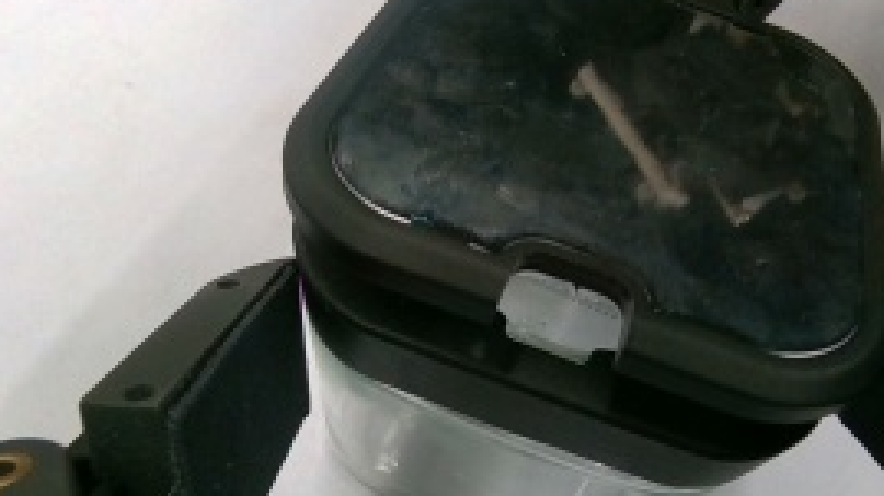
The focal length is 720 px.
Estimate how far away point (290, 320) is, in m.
0.092
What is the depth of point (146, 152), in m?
0.193
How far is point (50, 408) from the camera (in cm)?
15.5
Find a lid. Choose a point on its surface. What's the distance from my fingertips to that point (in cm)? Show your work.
Where the fingertips would meet: at (566, 305), depth ~ 11.2 cm
Lid: at (583, 152), depth ~ 8.4 cm
Forward = object depth - fingertip depth = 8.4 - 11.2 = -2.8 cm
Right of the fingertips ~ 0.0 cm
Down from the fingertips ~ -1.8 cm
Distance = sqrt(forward**2 + right**2 + down**2) = sqrt((-2.8)**2 + 0.0**2 + (-1.8)**2) = 3.3 cm
